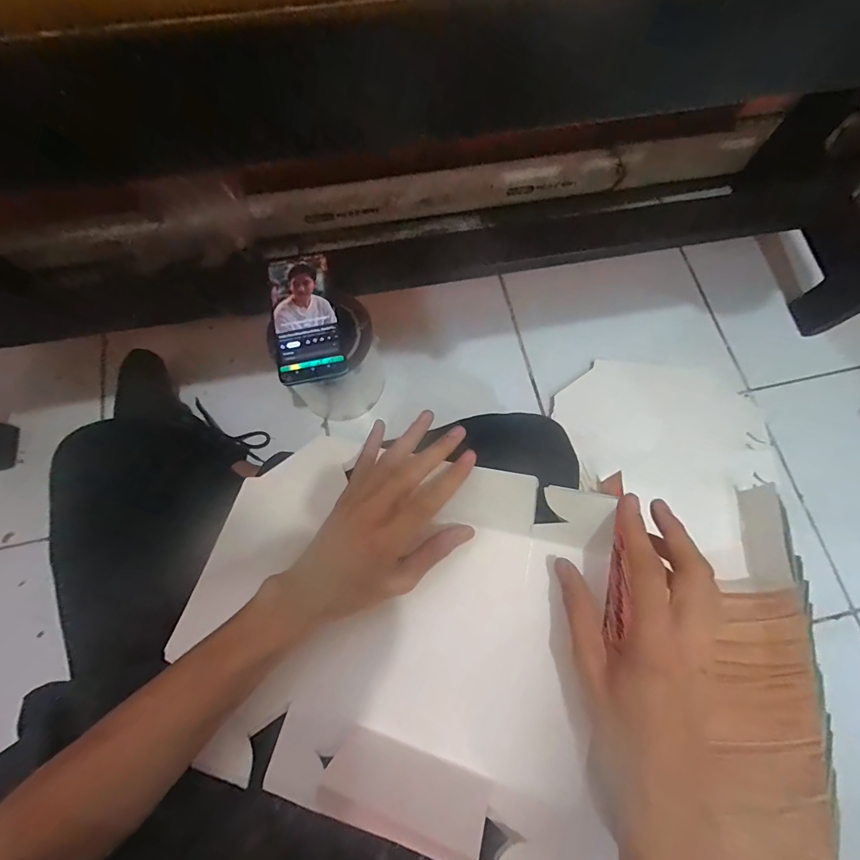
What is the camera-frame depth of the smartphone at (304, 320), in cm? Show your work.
Edges: (293, 262), (314, 382)
True size across the view ~ 13.8 cm
Apparent size = sqrt((314 - 293)**2 + (382 - 262)**2) = 122 px
Focal length ~ 410 px
Depth = focal length * true size / apparent size = 410 * 13.8 / 122 = 46.4 cm
